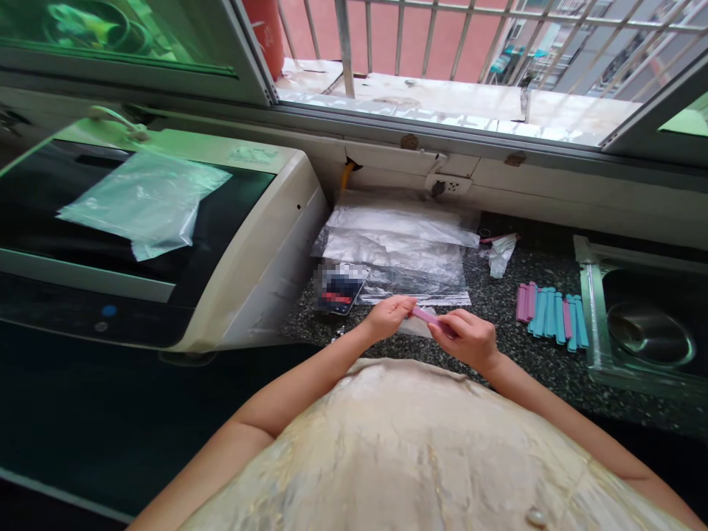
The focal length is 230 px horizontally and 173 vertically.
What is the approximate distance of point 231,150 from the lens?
533mm

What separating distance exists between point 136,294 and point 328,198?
516mm

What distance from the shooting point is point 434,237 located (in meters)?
0.565

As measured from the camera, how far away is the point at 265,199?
1.535 feet

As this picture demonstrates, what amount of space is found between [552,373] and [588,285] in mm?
309

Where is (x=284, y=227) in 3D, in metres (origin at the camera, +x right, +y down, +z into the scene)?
(-0.152, -0.114, 0.545)

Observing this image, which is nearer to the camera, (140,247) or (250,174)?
(140,247)

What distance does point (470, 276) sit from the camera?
22.06 inches

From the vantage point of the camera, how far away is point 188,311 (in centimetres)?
42.6

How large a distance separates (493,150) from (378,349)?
0.625m

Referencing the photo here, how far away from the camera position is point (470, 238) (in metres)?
0.564

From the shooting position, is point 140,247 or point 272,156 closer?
point 140,247

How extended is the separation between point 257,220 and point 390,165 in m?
0.386

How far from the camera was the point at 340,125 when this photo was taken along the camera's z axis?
1.830 feet

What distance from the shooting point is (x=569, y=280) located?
53.0cm

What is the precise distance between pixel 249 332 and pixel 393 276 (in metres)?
0.368

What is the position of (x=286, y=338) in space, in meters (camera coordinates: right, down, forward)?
(-0.147, 0.215, 0.543)

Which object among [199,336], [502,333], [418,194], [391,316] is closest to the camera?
[391,316]

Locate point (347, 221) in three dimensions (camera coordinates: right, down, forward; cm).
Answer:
(-1.4, -15.6, 62.3)

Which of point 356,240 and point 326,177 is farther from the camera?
point 326,177

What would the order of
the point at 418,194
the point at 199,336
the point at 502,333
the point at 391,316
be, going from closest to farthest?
the point at 391,316 < the point at 199,336 < the point at 502,333 < the point at 418,194

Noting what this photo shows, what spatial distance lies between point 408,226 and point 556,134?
821mm

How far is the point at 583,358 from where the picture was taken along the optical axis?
17.34 inches
